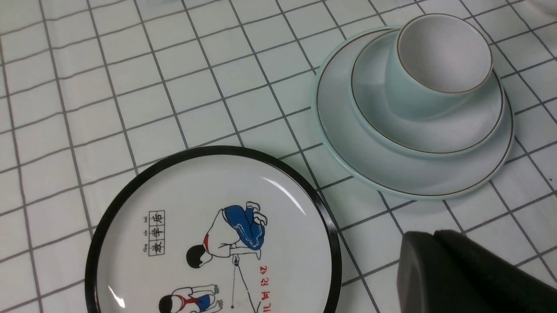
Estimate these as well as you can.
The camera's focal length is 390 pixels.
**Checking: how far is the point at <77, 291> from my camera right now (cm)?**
about 30.4 cm

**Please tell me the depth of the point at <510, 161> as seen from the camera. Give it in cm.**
about 35.9 cm

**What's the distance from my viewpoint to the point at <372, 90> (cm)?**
about 35.2 cm

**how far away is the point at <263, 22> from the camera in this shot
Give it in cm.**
about 41.7 cm

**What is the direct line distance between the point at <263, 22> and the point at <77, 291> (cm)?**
about 30.6 cm

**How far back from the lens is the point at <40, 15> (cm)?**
about 41.2 cm

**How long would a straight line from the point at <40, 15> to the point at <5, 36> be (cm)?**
about 4.0 cm

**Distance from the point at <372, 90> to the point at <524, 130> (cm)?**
about 15.4 cm

